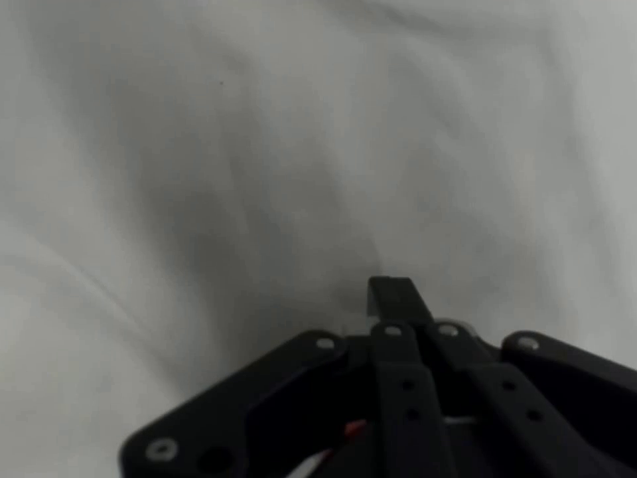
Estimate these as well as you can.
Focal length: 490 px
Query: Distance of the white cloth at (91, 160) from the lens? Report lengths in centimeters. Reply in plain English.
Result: Seen from the camera, the white cloth at (91, 160) lies at a depth of 16.3 centimeters.
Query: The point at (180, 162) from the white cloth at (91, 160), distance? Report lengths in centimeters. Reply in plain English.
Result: The white cloth at (91, 160) lies at a distance from the point at (180, 162) of about 3.0 centimeters.
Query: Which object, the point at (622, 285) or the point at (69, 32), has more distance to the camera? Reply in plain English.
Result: Of the point at (622, 285) and the point at (69, 32), the more distant from the viewpoint is the point at (622, 285).
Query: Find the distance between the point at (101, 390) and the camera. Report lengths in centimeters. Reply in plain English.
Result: Along the camera's viewing axis, the point at (101, 390) is 17.2 centimeters out.
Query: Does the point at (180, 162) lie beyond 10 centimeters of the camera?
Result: Yes.
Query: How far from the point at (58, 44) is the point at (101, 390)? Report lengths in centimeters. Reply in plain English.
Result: The straight-line distance between the point at (101, 390) and the point at (58, 44) is 11.9 centimeters.
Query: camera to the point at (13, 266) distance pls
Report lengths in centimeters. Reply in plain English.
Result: Seen from the camera, the point at (13, 266) lies at a depth of 16.3 centimeters.
